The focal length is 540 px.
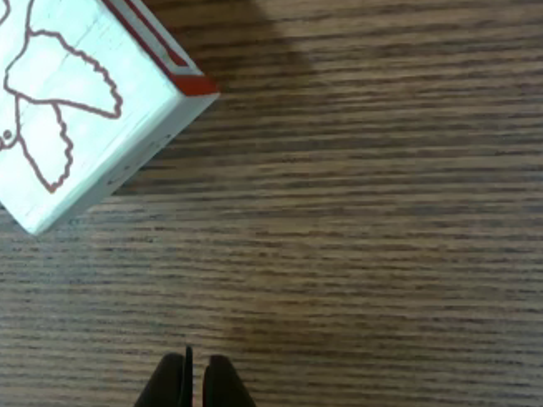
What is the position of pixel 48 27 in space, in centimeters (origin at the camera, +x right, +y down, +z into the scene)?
(-2.9, -2.3, 6.7)

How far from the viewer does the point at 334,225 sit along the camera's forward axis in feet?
0.335

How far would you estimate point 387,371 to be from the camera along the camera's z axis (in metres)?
0.108

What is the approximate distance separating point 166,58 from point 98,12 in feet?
0.041

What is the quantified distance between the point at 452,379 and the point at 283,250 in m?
0.040

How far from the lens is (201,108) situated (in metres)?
0.092

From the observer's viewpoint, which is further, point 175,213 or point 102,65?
point 175,213

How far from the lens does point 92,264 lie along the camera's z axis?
0.353 feet

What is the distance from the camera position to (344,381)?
109 millimetres

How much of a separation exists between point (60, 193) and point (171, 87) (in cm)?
2.2

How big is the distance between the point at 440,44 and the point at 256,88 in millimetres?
32

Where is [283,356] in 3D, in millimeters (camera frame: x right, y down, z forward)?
(2, 30, 109)

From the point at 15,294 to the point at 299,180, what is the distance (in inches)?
2.58

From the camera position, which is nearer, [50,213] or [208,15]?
[50,213]

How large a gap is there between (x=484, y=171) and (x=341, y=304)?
35 mm

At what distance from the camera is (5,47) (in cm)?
6.8

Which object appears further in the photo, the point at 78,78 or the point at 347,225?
the point at 347,225

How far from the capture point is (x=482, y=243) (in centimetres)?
10.1

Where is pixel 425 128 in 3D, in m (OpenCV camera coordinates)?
(0.026, -0.013, 0.097)

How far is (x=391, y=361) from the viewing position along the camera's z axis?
0.351ft

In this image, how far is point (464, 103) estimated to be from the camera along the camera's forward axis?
0.315 feet
